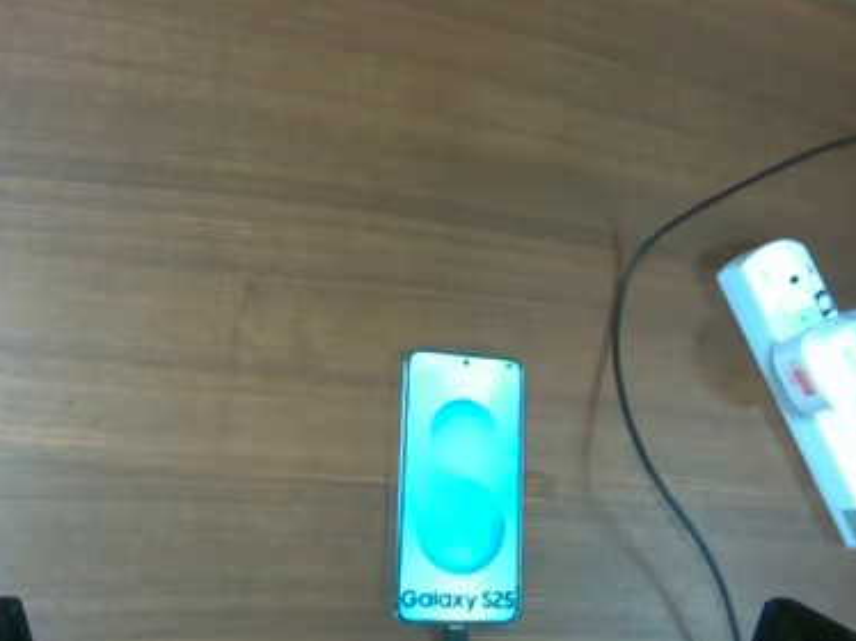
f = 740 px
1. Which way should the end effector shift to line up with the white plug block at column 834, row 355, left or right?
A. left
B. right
B
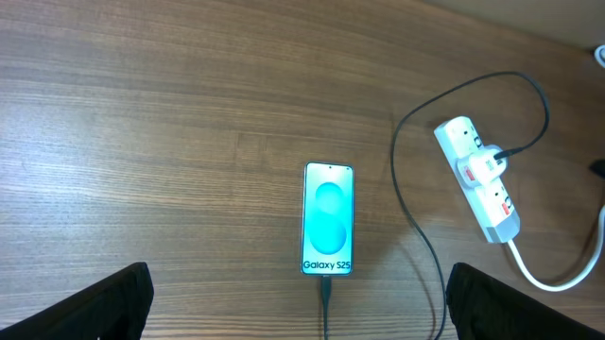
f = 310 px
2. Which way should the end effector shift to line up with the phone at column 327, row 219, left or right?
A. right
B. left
A
